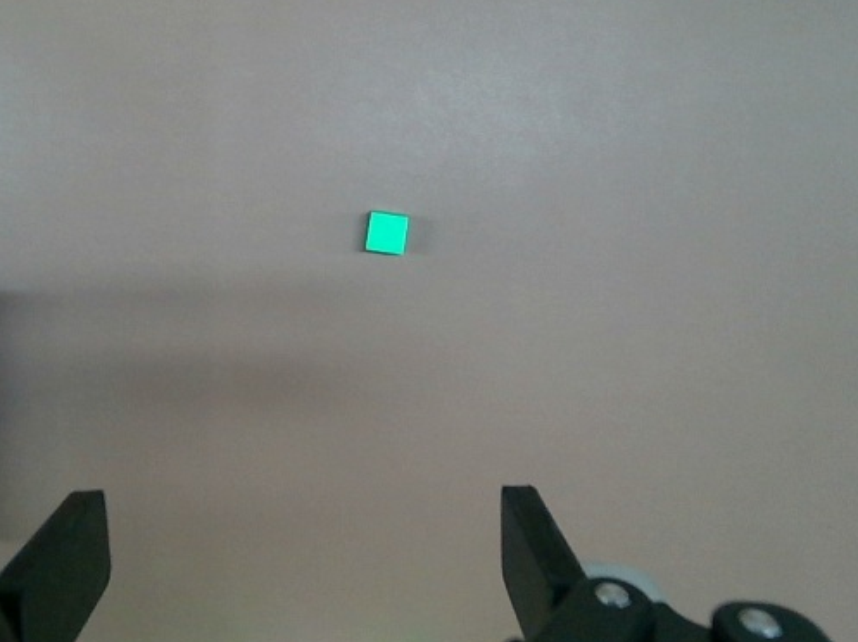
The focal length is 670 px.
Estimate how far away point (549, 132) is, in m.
0.64
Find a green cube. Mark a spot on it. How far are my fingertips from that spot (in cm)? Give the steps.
Where the fingertips would meet: at (305, 497), depth ~ 16.4 cm
Green cube: at (387, 233), depth ~ 62.0 cm
Ahead = object depth - fingertip depth = 62.0 - 16.4 = 45.6 cm
Right of the fingertips ~ 4.6 cm
Down from the fingertips ~ -7.9 cm
Total distance = sqrt(ahead**2 + right**2 + down**2) = sqrt(45.6**2 + 4.6**2 + (-7.9)**2) = 46.5 cm
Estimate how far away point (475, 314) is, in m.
0.66
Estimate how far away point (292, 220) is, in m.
0.66
